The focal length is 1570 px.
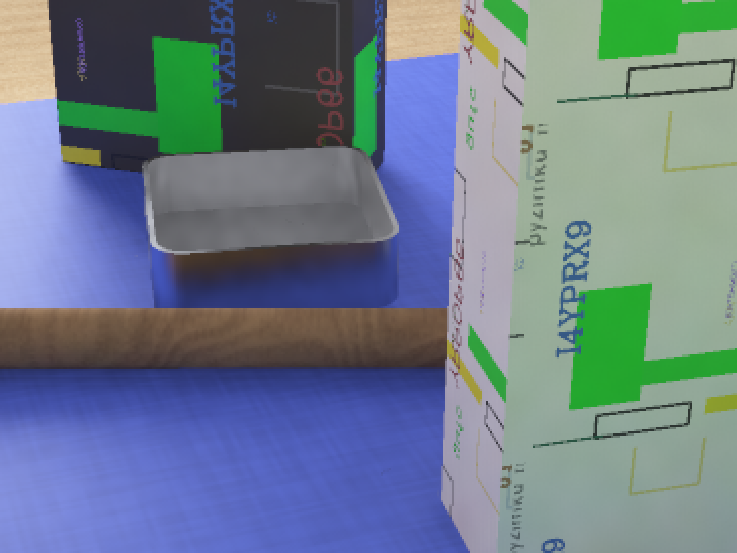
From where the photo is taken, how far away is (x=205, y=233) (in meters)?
0.758

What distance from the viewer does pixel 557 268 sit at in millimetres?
465

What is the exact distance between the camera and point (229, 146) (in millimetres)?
807

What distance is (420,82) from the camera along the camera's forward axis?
959 millimetres

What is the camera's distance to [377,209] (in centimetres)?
73.7

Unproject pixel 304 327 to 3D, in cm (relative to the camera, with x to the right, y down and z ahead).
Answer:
(-2.6, 2.0, 63.5)

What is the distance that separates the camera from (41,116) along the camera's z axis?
2.960ft

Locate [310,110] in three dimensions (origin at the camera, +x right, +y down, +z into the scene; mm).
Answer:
(-29, -82, 784)

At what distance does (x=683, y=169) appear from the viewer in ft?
1.514

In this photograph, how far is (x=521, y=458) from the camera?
19.42 inches
